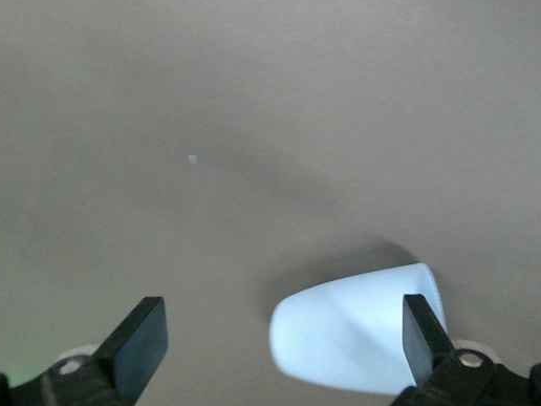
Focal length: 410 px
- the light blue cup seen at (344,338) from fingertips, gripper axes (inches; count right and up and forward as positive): [+1, -3, +5]
